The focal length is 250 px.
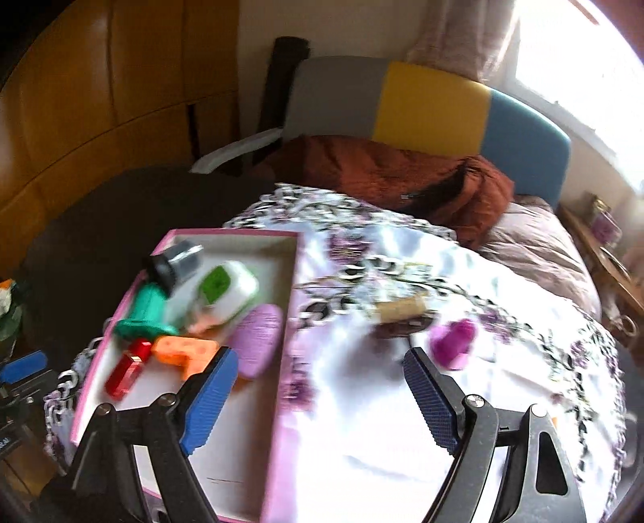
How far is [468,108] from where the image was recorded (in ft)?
1.854

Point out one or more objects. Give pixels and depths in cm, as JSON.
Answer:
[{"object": "pink-rimmed box", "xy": [281, 386], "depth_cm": 16.8}]

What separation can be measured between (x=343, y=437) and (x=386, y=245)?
0.851ft

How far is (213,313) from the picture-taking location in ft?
0.672

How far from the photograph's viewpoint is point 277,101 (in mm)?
883

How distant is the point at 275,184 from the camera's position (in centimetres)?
41.8

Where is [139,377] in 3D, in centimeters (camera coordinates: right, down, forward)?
(-17.7, 9.5, 18.1)

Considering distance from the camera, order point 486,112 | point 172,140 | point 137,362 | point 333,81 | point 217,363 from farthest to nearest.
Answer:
point 172,140 > point 333,81 > point 486,112 > point 137,362 > point 217,363

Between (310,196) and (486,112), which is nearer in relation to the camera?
(310,196)

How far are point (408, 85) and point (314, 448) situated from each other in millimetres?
977

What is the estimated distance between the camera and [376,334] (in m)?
0.243

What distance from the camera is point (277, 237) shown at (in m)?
0.300

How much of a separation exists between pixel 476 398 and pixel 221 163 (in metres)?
0.826

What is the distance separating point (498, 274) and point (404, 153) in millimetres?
527

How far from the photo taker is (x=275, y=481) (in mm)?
136

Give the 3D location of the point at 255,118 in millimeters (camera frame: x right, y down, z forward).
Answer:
(-378, -942, 1174)

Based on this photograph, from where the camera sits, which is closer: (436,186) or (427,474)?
(427,474)

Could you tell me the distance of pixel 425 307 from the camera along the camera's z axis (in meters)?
0.204
